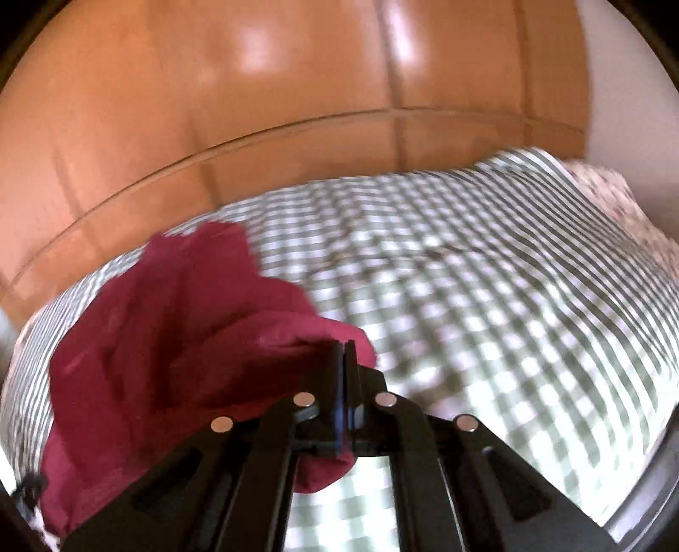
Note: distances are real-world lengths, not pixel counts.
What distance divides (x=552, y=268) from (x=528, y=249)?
4.3 centimetres

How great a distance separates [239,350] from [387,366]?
10.6 cm

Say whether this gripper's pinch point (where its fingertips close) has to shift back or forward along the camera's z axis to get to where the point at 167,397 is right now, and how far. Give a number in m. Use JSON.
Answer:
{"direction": "forward", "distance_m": 0.028}

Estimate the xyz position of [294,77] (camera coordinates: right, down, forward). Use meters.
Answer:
(-0.077, -0.355, 0.338)

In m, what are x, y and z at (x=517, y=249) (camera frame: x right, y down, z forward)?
(0.218, -0.044, 0.266)

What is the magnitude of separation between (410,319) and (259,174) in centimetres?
39.2

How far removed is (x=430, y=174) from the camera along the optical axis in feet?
1.36

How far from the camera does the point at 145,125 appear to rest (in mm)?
318

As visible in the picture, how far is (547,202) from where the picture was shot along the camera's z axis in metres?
0.34

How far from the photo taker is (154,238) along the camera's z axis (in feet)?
1.21

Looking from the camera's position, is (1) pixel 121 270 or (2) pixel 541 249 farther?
(1) pixel 121 270

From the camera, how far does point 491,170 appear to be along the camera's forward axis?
0.43 m

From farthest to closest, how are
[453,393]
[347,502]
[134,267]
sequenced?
[134,267]
[453,393]
[347,502]

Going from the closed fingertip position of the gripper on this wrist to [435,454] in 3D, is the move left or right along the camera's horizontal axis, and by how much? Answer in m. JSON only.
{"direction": "right", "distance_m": 0.022}

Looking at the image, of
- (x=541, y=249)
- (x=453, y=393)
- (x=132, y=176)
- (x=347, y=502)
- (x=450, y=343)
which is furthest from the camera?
(x=132, y=176)

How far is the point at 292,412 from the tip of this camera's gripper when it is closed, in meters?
0.06

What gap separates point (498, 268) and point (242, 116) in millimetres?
454

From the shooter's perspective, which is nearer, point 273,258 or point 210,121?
point 273,258

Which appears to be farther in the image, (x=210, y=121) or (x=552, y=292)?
(x=210, y=121)

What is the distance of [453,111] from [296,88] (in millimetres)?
315

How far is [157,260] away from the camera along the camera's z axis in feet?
1.04

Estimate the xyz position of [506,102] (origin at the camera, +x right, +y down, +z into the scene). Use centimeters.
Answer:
(38.2, -41.7, 39.6)

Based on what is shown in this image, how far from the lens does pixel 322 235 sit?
1.046 ft

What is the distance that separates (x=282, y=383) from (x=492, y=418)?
5.39 inches

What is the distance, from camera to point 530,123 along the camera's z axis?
429mm

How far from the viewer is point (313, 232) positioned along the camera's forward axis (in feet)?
1.07

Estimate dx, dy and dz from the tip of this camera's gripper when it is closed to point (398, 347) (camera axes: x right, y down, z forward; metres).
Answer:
(0.044, 0.011, 0.062)
